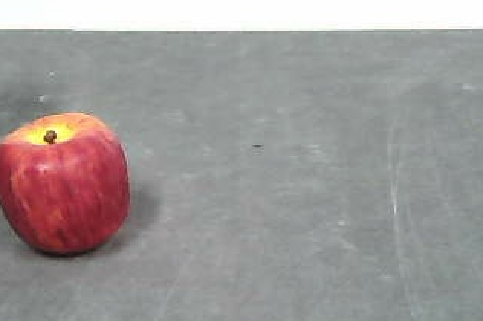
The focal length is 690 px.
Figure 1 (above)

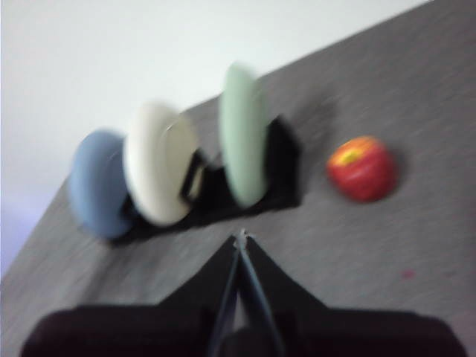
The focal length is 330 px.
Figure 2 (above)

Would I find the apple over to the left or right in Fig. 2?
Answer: Right.
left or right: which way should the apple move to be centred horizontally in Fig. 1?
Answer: Right.
